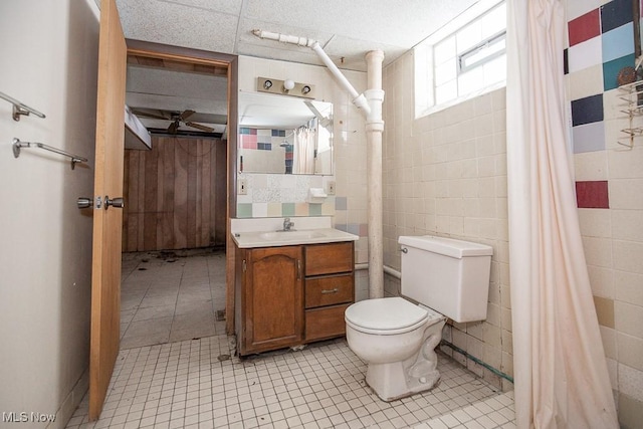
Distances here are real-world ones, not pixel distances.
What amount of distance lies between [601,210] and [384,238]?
4.96ft

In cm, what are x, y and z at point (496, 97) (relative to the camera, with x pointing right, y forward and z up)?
(94, 154, 62)

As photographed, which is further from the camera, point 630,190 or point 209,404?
point 209,404

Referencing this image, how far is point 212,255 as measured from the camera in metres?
5.27

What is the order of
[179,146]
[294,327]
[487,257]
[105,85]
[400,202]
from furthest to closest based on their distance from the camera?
[179,146] → [400,202] → [294,327] → [487,257] → [105,85]

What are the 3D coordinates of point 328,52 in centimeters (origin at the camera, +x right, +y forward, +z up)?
(5, 227, 127)

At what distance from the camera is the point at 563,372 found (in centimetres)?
117

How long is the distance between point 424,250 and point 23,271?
5.86 feet

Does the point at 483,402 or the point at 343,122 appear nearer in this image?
the point at 483,402

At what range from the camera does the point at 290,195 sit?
2.41 meters

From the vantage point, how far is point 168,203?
5.46 metres

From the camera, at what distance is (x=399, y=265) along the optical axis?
92.8 inches

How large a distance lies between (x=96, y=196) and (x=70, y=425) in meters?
1.06

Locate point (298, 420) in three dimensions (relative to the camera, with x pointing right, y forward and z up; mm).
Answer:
(-107, 1364, -971)

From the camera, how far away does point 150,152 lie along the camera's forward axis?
5.38 meters

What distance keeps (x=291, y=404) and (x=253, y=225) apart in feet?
4.15

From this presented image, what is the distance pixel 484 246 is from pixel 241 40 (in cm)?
208

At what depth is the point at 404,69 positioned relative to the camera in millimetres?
2271

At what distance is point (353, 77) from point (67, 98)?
205 centimetres

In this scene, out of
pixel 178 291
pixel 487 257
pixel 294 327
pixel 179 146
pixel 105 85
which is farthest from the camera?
pixel 179 146

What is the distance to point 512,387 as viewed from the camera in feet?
4.94

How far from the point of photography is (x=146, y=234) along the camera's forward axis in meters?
5.34

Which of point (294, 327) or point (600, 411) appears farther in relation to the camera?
point (294, 327)
